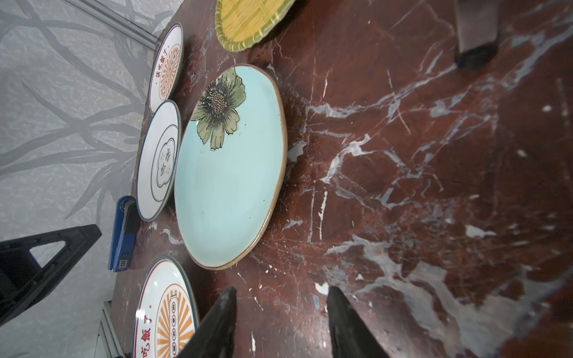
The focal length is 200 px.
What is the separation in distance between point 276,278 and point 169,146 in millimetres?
310

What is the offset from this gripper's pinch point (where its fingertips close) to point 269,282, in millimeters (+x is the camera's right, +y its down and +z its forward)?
(-7, 30, 76)

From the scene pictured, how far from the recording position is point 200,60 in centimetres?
34.2

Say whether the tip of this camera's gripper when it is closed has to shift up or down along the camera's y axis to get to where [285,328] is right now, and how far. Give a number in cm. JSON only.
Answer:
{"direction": "down", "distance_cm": 5.5}

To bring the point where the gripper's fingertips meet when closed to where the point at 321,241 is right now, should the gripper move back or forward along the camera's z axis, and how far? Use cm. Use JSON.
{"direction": "forward", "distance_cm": 5.0}

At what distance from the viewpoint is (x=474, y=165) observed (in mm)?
96

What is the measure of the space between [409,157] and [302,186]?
0.246 feet

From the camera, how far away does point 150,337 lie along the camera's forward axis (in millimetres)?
298

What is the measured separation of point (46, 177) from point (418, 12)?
0.742 m

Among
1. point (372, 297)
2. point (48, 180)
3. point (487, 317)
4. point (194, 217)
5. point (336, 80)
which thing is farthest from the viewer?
point (48, 180)

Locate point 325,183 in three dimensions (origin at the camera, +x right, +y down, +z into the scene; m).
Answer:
(0.034, 0.002, 0.149)

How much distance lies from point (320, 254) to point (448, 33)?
144 mm

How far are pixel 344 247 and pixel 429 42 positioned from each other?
125mm

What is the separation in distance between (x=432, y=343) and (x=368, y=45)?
169 millimetres

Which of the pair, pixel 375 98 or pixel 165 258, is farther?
pixel 165 258

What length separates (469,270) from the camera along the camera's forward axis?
92mm

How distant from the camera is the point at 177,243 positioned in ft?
1.001

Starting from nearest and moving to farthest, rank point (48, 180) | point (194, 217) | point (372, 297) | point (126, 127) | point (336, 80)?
point (372, 297) → point (336, 80) → point (194, 217) → point (48, 180) → point (126, 127)

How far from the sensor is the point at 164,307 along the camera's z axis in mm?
289

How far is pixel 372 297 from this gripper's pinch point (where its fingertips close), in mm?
61

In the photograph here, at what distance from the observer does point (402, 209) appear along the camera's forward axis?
11.3 cm

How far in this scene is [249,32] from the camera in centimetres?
21.8

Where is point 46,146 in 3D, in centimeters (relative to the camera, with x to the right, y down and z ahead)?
(-55.8, -7.8, 48.3)

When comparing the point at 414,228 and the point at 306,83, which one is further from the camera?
the point at 306,83

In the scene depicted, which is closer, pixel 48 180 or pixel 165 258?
pixel 165 258

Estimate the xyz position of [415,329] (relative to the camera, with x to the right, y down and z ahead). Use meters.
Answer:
(0.069, 0.071, 0.102)

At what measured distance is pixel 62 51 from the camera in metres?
0.501
